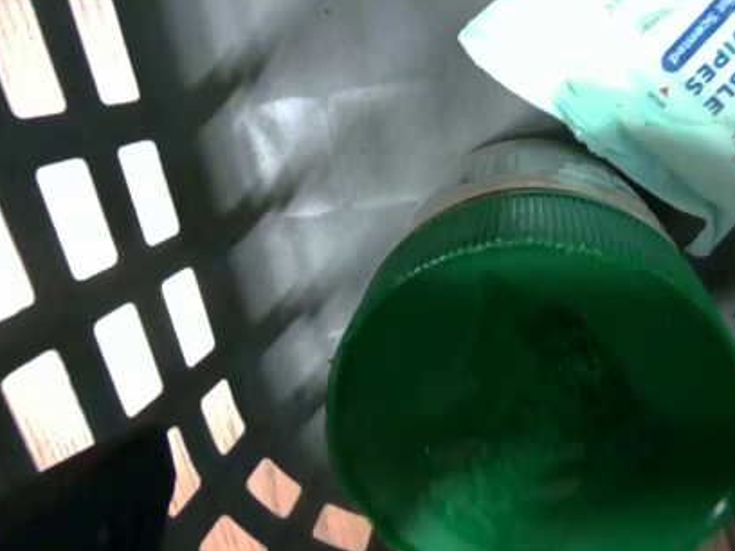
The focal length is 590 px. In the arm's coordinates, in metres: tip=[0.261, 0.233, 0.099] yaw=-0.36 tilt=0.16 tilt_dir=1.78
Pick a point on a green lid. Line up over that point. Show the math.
Green lid: pixel (544, 425)
Going straight down, the gripper lands at: (441, 456)
Gap right in the image ≈ 0.016 m
Gap up in the image ≈ 0.009 m
Image right, in the arm's axes = (cos(yaw), sin(yaw)) = (cos(-0.36), sin(-0.36)) = (0.936, -0.352)
Image up, in the arm's axes = (-sin(yaw), cos(yaw)) = (0.352, 0.936)
Move = gap right × image right + gap up × image up = 0.016 × (0.936, -0.352) + 0.009 × (0.352, 0.936) = (0.018, 0.003) m
Goal = tip + move = (0.261, 0.233) + (0.018, 0.003) = (0.279, 0.236) m
Length of the move = √(0.018² + 0.003²) = 0.018 m
Lined up already (within 0.02 m)? 0.018 < 0.02, so yes
